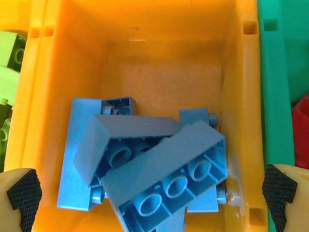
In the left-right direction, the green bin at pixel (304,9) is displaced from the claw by 3.7 inches right.
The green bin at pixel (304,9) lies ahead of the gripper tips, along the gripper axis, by 3.5 inches.
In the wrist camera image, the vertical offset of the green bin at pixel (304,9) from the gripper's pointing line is 1.8 inches up.
